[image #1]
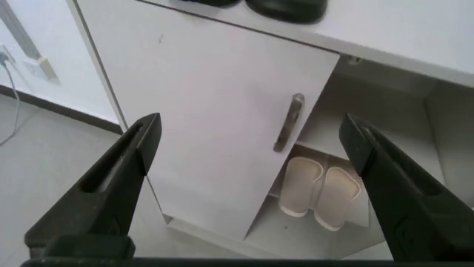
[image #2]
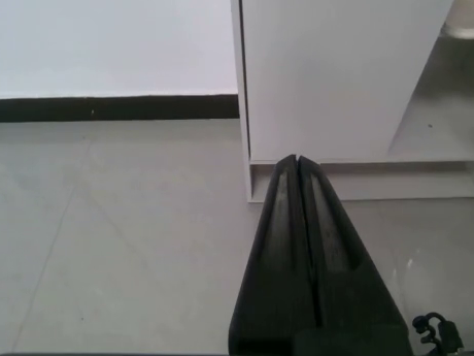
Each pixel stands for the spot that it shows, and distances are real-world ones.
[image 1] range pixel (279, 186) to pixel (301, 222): 22.3cm
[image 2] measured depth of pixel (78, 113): 81.7cm
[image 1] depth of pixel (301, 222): 72.1cm
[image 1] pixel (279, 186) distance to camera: 57.6cm
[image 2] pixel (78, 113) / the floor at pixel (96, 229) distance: 30.6cm
